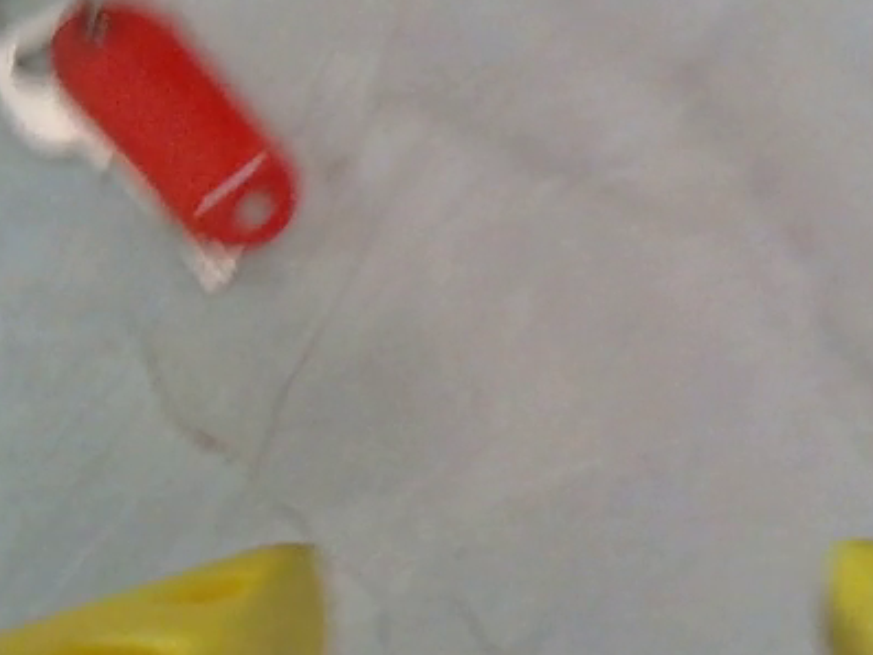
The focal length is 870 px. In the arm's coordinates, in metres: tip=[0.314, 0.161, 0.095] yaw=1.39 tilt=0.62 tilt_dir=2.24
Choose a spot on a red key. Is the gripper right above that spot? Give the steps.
Red key: at (166, 128)
Going straight down, the gripper lands at: (391, 442)
Error right in the picture: about -0.039 m
Error up in the picture: about 0.058 m
Picture right, in the arm's axes = (cos(yaw), sin(yaw)) = (cos(1.39), sin(1.39)) = (0.180, 0.984)
Picture up, in the arm's axes = (-sin(yaw), cos(yaw)) = (-0.984, 0.180)
Move = error right * picture right + error up * picture up = -0.039 * (0.180, 0.984) + 0.058 * (-0.984, 0.180) = (-0.064, -0.028) m
Goal = tip + move = (0.314, 0.161) + (-0.064, -0.028) = (0.250, 0.133) m
Length of the move = sqrt((-0.064)^2 + (-0.028)^2) = 0.070 m
Lined up (within 0.02 m)? 0.070 >= 0.02, so no
